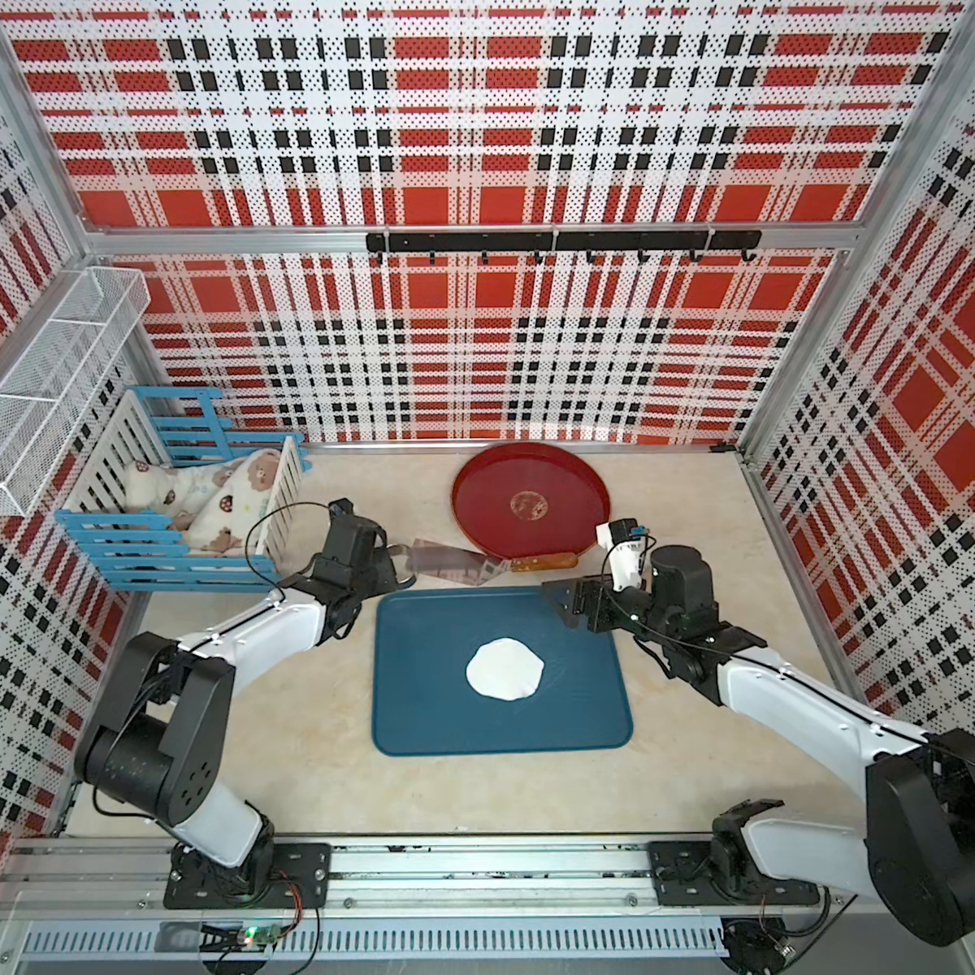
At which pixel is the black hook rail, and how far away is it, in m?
(692, 242), 0.905 m
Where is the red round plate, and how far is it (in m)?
(511, 501), 1.144 m
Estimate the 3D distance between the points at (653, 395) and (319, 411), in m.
0.685
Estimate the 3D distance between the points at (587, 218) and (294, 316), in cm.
51.7
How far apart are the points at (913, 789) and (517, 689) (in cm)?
53.7
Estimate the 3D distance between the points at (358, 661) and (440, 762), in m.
0.199
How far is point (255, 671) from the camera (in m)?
0.553
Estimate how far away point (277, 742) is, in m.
0.859
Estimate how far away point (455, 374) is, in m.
1.166
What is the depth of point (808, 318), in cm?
103.3
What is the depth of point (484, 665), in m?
0.927
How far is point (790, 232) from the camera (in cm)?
91.0
